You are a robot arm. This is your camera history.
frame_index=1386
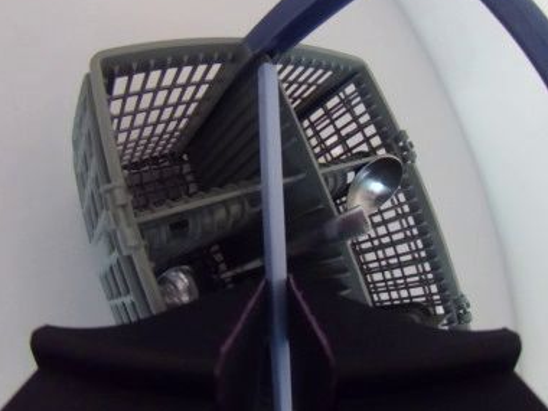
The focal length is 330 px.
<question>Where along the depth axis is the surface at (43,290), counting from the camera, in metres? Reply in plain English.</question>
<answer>From the look of it, the surface at (43,290) is 0.154 m from the camera.</answer>
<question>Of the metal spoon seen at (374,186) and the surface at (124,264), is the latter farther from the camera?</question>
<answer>no</answer>
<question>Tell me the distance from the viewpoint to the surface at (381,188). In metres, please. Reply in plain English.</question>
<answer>The surface at (381,188) appears at a camera distance of 0.167 m.</answer>
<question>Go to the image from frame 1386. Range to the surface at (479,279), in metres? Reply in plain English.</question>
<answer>The distance from the camera to the surface at (479,279) is 0.419 m.</answer>
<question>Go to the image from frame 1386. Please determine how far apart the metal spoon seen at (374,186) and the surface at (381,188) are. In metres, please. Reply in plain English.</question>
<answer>The direct distance between the metal spoon seen at (374,186) and the surface at (381,188) works out to 0.004 m.</answer>
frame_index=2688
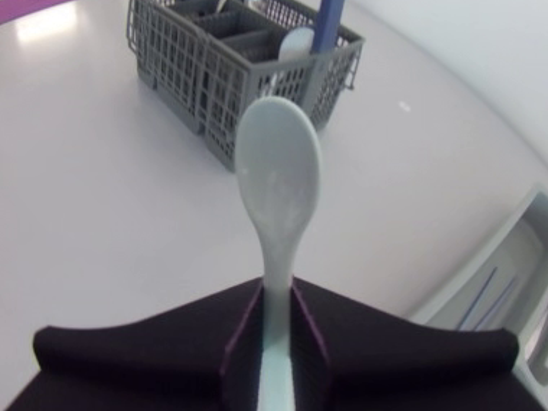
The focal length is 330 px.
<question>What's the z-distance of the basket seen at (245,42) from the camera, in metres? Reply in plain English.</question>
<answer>The camera sees the basket seen at (245,42) at a depth of 0.259 m.</answer>
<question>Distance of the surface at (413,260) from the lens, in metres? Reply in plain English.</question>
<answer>The surface at (413,260) sits 0.289 m from the camera.</answer>
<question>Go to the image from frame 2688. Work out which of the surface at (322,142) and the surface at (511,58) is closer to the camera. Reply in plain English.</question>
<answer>In the comparison between the surface at (322,142) and the surface at (511,58), the closer to the camera is the surface at (322,142).</answer>
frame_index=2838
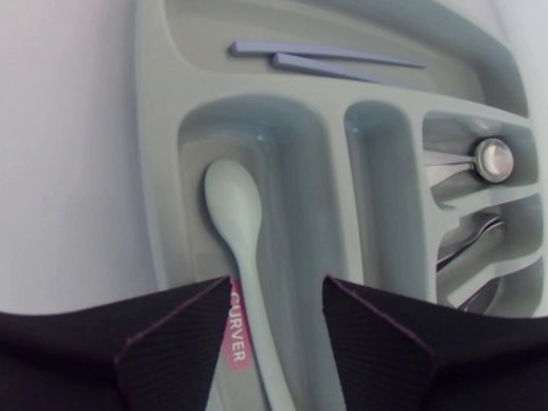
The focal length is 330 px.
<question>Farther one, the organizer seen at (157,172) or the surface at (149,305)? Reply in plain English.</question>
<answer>Seen from the camera, of the organizer seen at (157,172) and the surface at (149,305) the further one is the organizer seen at (157,172).</answer>
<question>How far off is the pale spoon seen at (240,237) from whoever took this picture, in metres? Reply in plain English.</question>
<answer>In this image, the depth of the pale spoon seen at (240,237) is roughly 0.139 m.</answer>
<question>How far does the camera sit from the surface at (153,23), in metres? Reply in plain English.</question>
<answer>Seen from the camera, the surface at (153,23) lies at a depth of 0.098 m.</answer>
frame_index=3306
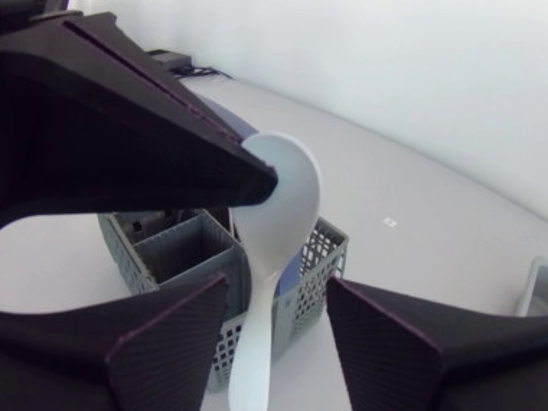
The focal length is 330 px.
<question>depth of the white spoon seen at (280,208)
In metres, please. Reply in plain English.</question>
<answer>The camera sees the white spoon seen at (280,208) at a depth of 0.101 m.</answer>
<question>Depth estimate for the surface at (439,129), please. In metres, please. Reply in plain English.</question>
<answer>The photo places the surface at (439,129) at a depth of 0.612 m.</answer>
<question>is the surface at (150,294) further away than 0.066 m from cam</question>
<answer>yes</answer>
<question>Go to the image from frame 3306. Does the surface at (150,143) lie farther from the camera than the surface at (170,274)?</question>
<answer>no</answer>
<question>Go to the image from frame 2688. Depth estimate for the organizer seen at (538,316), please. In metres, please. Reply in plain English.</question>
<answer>Looking through the camera, the organizer seen at (538,316) is about 0.215 m away.</answer>
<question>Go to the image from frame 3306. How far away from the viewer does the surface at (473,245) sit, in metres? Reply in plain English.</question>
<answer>The distance between the lens and the surface at (473,245) is 0.429 m.</answer>
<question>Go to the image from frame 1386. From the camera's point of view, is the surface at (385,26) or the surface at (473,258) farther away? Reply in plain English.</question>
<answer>Ranking the surface at (473,258) and the surface at (385,26) by depth, the farther comes out as the surface at (385,26).</answer>
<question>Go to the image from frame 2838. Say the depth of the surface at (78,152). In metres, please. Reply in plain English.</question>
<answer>Along the camera's viewing axis, the surface at (78,152) is 0.112 m out.</answer>
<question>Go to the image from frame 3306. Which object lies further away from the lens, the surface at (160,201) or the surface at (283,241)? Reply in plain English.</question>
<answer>Comparing the surface at (283,241) and the surface at (160,201), the more distant object is the surface at (283,241).</answer>
